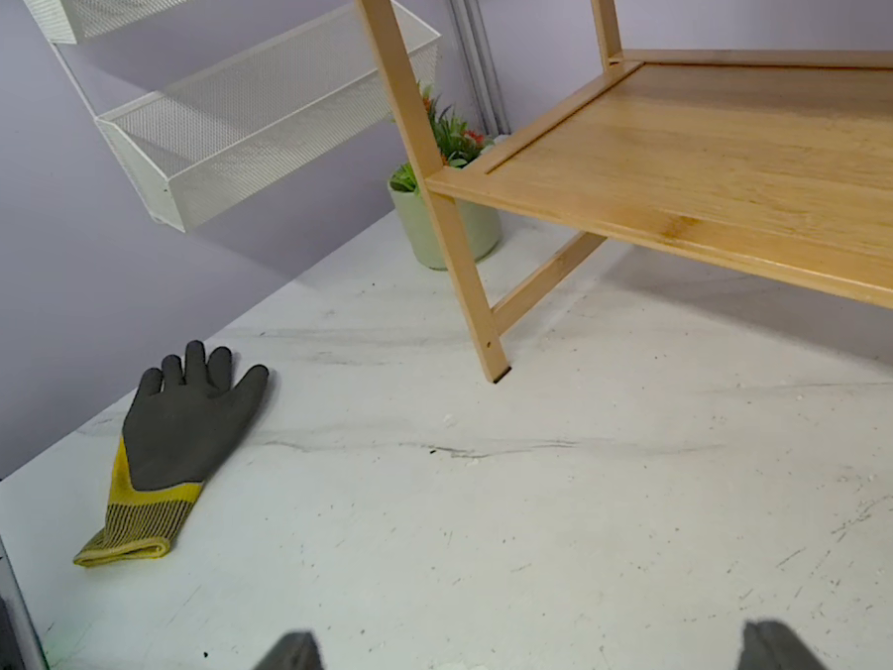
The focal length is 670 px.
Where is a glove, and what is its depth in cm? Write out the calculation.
Position in the image: (191, 412)
Opposite edges: (123, 559), (221, 347)
Span in pixels = sqrt((221 - 123)^2 + (559 - 347)^2) = 234 px
Actual span ≈ 21.4 cm
Distance from the camera = focal length * actual span / span in pixels = 670 * 21.4 / 234 = 61.3 cm
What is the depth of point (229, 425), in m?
0.573
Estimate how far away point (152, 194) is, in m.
0.626
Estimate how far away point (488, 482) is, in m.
0.471
